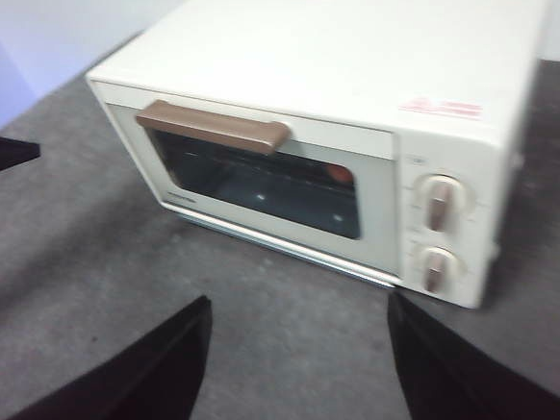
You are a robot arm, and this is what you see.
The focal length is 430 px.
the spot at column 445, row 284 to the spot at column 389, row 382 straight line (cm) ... 9.4
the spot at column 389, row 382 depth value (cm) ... 36.1
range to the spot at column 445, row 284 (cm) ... 35.3
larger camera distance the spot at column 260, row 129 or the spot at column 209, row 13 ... spot at column 209, row 13
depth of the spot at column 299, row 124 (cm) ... 30.8
